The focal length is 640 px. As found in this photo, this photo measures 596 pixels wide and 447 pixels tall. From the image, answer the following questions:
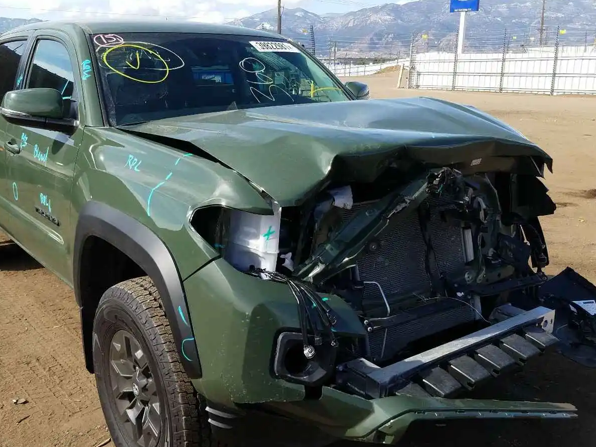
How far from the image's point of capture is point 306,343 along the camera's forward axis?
2074 mm

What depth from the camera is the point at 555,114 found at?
18820mm

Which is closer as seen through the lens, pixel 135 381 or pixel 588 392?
pixel 135 381

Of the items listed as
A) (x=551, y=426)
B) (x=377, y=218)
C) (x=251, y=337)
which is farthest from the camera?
(x=551, y=426)

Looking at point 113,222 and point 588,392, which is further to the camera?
point 588,392

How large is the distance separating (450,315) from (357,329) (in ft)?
2.75

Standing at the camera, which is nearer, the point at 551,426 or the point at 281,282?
the point at 281,282

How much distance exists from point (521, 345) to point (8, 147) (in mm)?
3125

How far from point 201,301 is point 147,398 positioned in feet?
2.20

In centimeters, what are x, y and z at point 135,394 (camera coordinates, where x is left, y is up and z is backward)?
(69, -73, -266)

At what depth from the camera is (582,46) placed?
31298 millimetres

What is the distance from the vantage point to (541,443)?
10.1 ft

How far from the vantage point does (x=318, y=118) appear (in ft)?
9.58

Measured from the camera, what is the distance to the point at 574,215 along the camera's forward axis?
717 cm

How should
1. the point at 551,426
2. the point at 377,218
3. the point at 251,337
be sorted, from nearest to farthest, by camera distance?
the point at 251,337 → the point at 377,218 → the point at 551,426

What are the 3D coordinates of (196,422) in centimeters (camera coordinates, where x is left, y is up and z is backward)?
(37, -73, -231)

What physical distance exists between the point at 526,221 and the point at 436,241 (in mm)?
789

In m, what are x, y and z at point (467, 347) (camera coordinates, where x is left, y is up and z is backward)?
(-0.67, -0.49, -2.56)

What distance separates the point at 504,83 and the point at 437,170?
3349 centimetres

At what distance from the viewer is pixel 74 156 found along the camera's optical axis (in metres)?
3.05

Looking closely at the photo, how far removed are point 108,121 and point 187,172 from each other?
0.91 metres

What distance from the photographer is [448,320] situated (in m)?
2.86

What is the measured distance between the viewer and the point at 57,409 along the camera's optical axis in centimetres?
324
